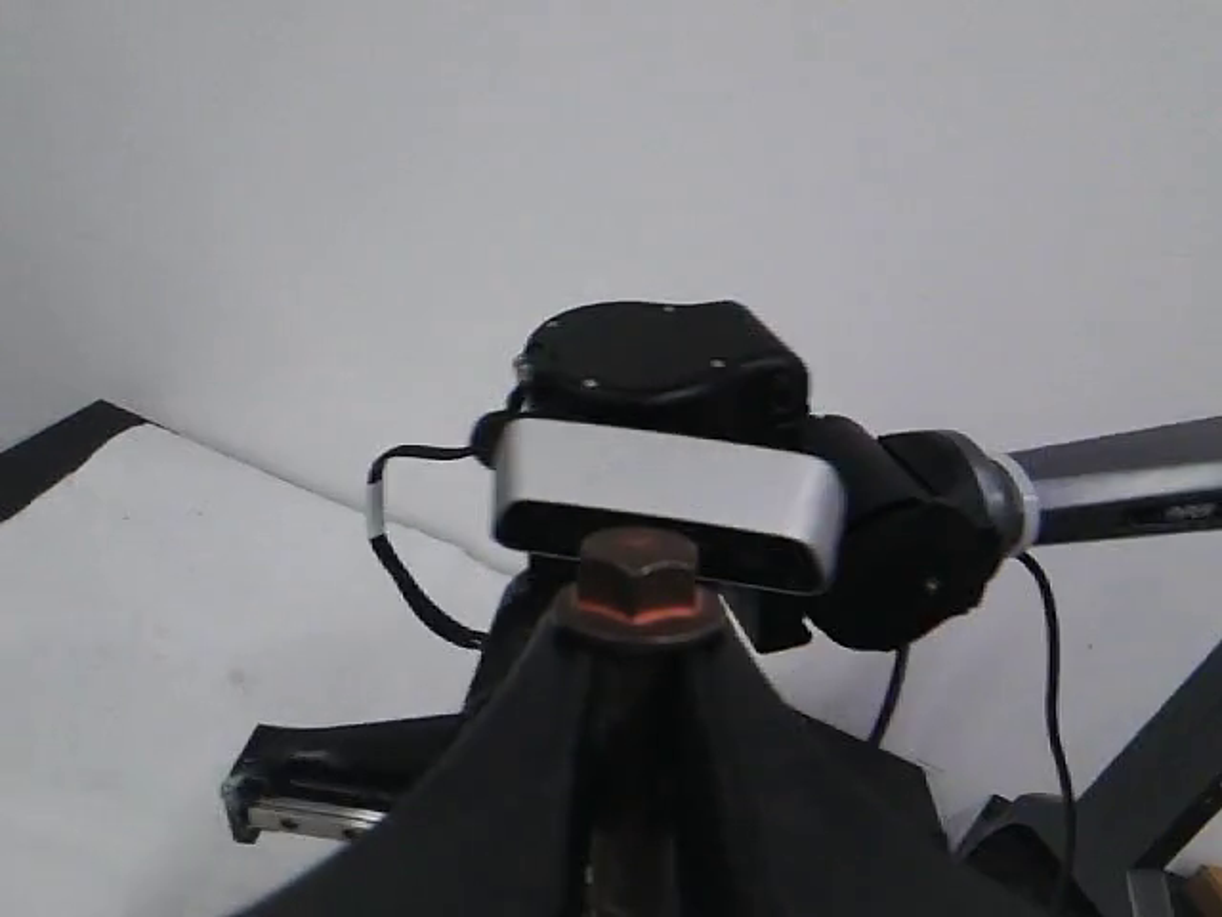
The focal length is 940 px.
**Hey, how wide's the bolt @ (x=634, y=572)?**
Roughly 1.3 centimeters

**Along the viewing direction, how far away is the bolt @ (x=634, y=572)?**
Roughly 10.0 centimeters

